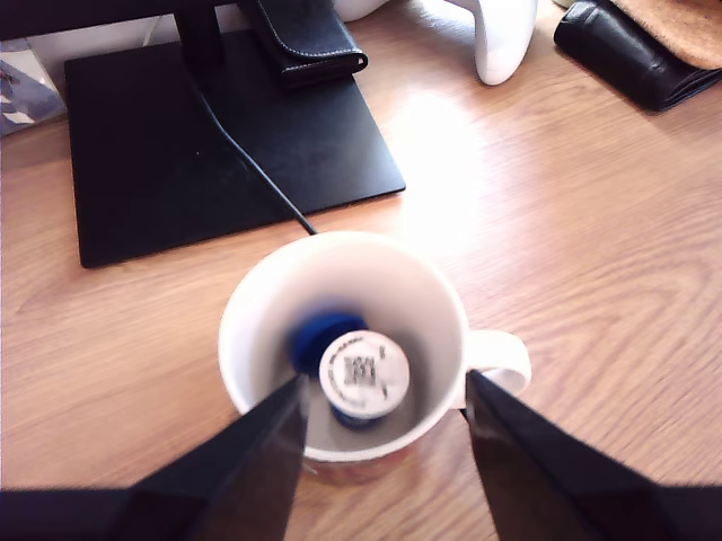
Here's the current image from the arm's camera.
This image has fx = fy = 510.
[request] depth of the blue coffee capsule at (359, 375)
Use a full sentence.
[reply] Measured from the camera, the blue coffee capsule at (359, 375) is 0.179 m away.
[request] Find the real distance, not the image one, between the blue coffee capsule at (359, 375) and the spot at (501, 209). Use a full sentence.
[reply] The spot at (501, 209) lies at a distance from the blue coffee capsule at (359, 375) of about 0.173 m.
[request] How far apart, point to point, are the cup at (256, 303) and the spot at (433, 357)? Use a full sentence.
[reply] The distance of the cup at (256, 303) from the spot at (433, 357) is about 0.068 m.
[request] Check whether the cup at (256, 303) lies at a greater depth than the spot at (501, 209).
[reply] No.
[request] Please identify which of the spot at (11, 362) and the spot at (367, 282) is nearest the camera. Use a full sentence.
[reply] Comparing the spot at (11, 362) and the spot at (367, 282), the smaller distance from the camera belongs to the spot at (367, 282).
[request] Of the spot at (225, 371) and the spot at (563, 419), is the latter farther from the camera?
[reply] Yes.
